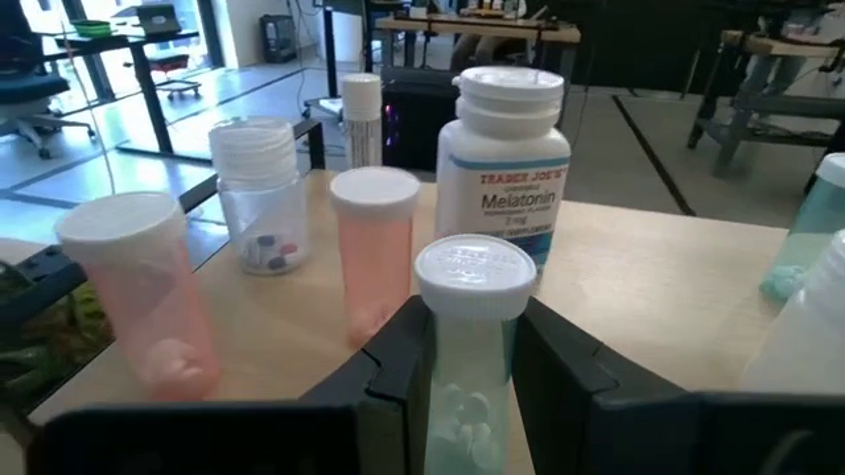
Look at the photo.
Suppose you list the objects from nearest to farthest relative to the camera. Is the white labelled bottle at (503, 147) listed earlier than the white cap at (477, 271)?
No
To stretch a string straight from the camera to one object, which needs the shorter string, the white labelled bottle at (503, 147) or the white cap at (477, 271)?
The white cap
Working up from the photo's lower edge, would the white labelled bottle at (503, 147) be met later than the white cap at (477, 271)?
Yes
